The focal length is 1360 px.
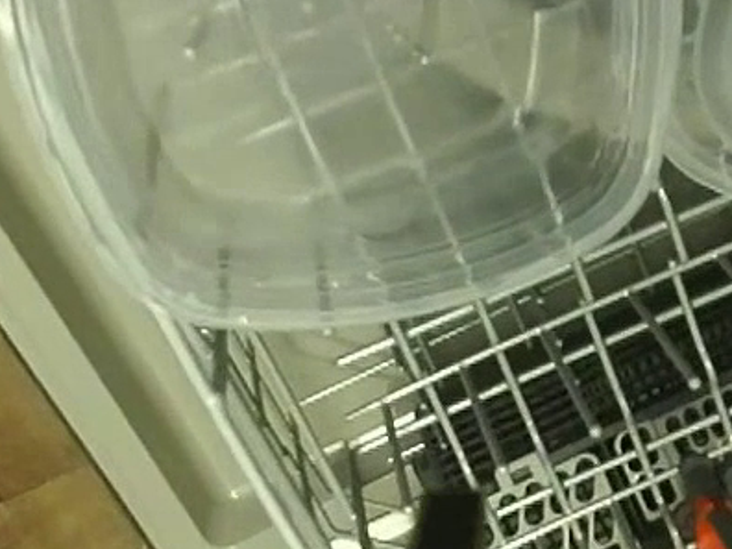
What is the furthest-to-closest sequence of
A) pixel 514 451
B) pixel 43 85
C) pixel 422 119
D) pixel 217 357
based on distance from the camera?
pixel 514 451, pixel 422 119, pixel 217 357, pixel 43 85

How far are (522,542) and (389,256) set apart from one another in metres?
0.239

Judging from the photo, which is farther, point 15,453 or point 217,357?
point 15,453

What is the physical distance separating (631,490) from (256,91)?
0.811 ft

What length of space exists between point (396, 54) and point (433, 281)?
0.358ft

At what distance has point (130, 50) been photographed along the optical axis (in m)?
0.408

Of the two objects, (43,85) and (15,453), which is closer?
(43,85)

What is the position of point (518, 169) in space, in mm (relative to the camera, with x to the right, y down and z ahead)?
(52, -36, 465)

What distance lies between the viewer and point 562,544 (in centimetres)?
64.1

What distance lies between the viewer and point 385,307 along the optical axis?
16.05 inches

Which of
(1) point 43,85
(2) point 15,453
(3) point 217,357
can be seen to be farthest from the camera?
(2) point 15,453

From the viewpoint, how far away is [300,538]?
1.429 ft

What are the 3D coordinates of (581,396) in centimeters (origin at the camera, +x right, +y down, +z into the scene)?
(9.5, 5.4, 59.4)

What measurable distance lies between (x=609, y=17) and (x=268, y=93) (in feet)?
0.453

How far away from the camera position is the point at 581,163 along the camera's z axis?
17.46 inches

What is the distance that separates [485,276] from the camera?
1.385 ft

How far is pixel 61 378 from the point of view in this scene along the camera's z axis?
909mm

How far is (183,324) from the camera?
395 millimetres

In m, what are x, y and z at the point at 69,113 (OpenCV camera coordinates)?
(-0.072, -0.039, 0.365)

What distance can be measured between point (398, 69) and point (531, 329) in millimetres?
123

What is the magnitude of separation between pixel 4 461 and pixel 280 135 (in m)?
0.729

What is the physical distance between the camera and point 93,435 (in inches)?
36.68
